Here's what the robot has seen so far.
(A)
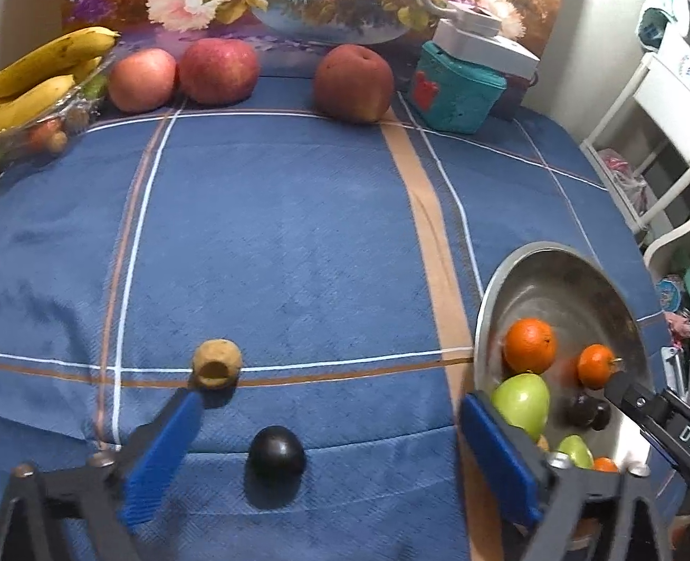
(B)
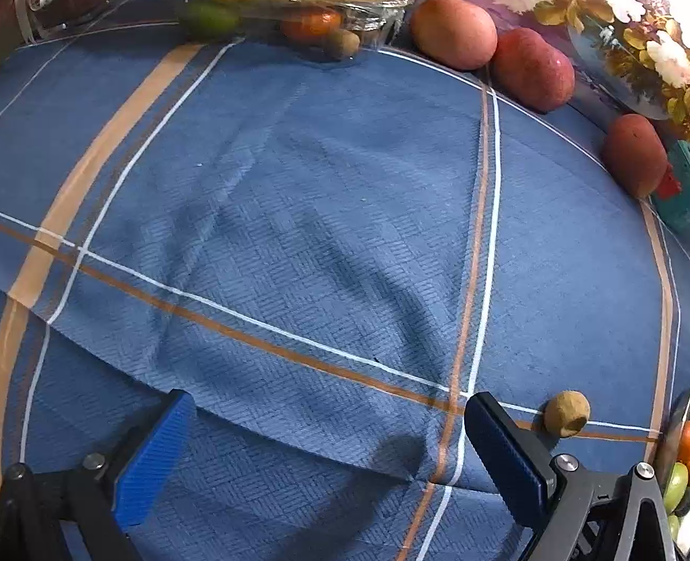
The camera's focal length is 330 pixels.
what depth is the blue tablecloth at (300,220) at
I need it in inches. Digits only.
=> 5.6
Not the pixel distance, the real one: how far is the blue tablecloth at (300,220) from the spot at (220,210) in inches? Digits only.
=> 1.5
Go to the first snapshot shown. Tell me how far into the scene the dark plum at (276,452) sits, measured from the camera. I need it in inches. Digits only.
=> 5.0
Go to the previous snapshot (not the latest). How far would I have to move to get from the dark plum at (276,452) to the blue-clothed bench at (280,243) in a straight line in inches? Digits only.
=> 4.8
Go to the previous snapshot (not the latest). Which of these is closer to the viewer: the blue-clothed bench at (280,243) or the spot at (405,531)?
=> spot at (405,531)
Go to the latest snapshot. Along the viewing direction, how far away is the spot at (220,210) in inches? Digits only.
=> 5.4
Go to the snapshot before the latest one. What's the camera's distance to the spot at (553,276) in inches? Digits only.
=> 9.0
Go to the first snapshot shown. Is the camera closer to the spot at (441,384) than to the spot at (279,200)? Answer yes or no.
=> yes
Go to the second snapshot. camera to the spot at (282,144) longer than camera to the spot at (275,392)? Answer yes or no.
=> yes
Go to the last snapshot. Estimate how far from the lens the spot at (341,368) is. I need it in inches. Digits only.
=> 4.9
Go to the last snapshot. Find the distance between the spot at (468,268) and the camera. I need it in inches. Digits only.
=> 5.9
